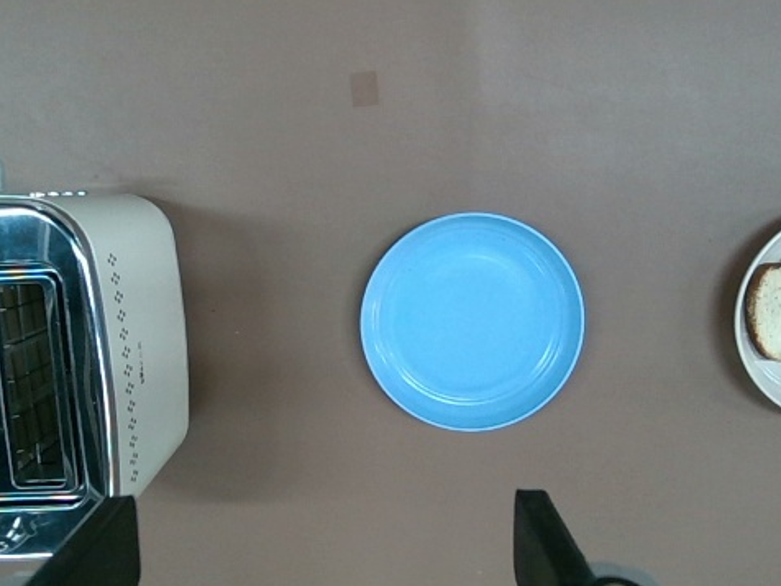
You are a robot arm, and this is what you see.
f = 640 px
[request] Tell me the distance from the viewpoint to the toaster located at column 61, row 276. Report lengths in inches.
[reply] approximately 15.9 in
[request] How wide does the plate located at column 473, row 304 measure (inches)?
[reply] approximately 7.8 in
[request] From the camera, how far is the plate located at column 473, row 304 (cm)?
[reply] approximately 57.8 cm
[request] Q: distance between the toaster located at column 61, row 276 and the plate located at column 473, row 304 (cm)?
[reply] approximately 33.9 cm
